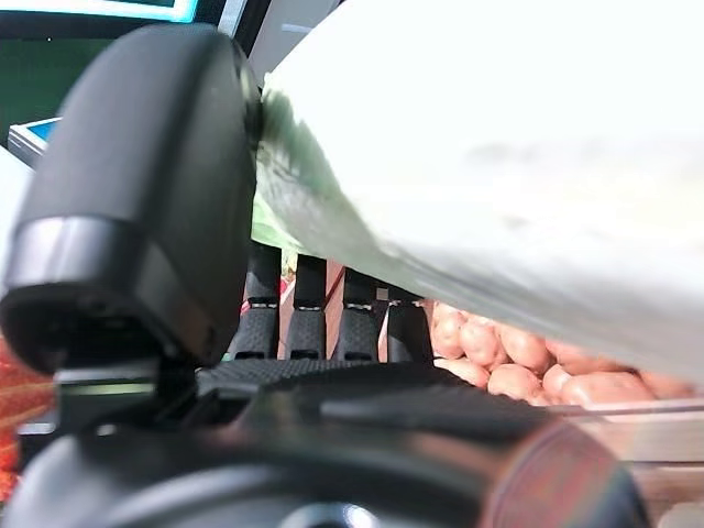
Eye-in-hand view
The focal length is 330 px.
The camera sees pixel [657, 420] at a depth of 28.5 cm.
